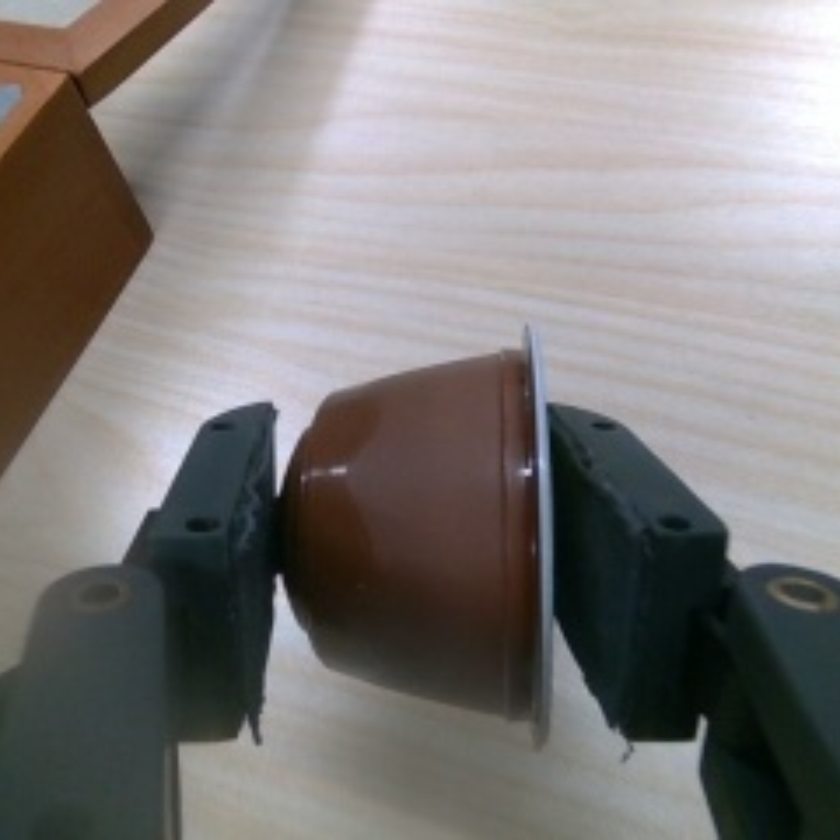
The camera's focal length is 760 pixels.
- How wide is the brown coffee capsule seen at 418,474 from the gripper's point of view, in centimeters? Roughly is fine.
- Somewhere near 3cm.
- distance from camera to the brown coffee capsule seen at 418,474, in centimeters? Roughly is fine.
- Estimated at 9cm.
